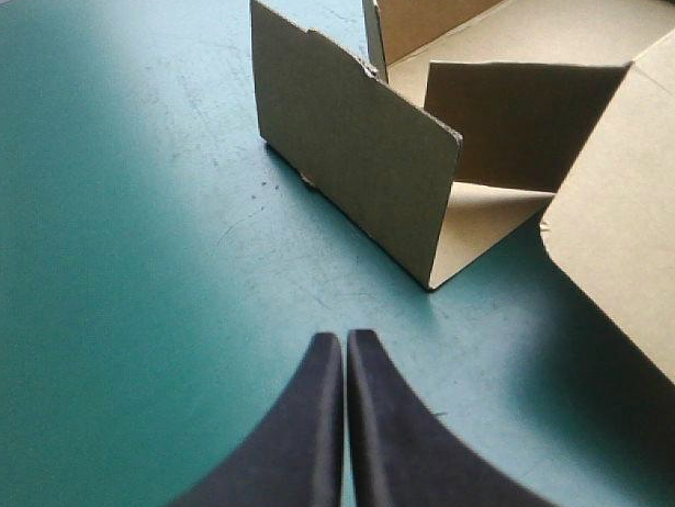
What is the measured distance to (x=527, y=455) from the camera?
0.24 m

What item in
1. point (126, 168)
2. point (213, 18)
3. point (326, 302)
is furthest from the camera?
point (213, 18)

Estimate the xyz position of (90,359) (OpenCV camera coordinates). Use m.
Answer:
(-0.133, 0.057, 0.298)

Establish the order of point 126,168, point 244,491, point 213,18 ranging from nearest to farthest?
point 244,491
point 126,168
point 213,18

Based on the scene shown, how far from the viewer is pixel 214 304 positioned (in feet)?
1.01

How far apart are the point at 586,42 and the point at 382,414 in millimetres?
421

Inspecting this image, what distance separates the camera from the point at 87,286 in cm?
32.9

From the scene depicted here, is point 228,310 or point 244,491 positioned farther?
point 228,310

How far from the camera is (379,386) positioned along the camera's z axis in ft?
0.30

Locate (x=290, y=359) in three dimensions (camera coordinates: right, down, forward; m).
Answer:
(-0.024, 0.054, 0.282)

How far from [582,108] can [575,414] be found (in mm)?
147

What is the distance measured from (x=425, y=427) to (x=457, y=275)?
227 millimetres

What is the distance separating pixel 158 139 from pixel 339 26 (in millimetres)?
191

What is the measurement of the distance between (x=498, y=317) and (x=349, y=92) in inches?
5.44

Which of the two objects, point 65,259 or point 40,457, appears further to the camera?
point 65,259

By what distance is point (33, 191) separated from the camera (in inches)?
15.36

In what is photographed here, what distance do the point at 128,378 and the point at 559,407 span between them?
21.2cm

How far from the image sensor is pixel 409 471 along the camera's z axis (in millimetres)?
68

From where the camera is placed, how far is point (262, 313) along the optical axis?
301 millimetres

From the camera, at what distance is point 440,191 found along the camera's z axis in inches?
9.79

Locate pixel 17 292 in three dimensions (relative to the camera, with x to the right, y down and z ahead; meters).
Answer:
(-0.194, 0.023, 0.334)

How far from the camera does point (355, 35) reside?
462 millimetres

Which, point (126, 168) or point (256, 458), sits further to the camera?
point (126, 168)
